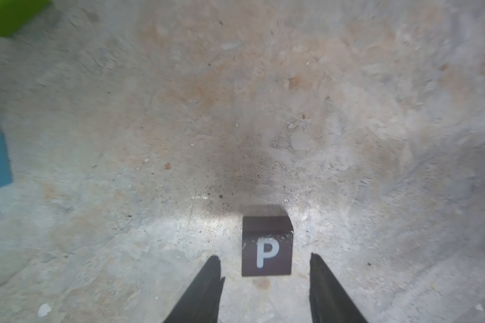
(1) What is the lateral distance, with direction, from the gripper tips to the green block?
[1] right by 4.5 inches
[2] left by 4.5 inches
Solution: [2]
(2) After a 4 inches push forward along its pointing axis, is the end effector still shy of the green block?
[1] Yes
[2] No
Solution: [2]
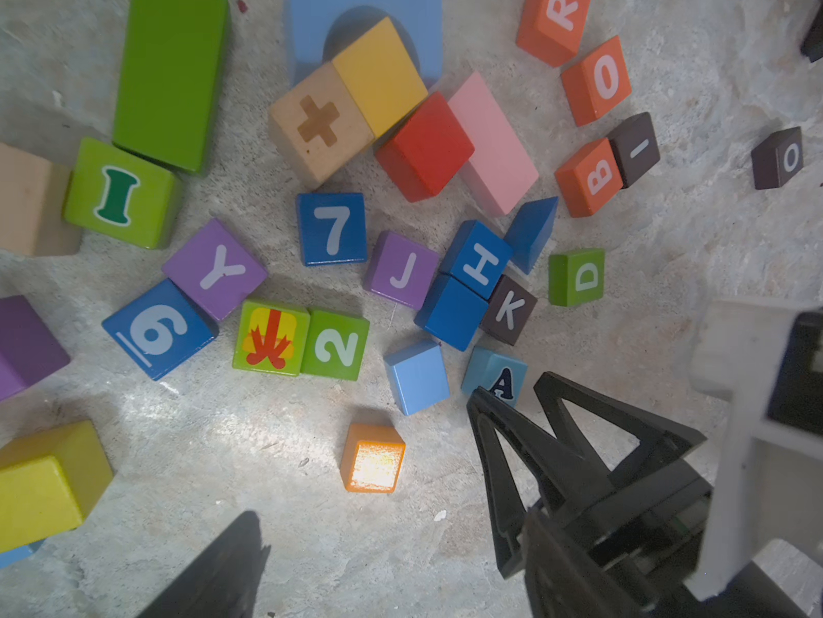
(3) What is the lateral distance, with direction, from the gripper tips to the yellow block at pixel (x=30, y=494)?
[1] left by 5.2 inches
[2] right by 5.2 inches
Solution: [1]
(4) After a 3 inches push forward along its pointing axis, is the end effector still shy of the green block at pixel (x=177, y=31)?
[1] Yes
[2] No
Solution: [1]
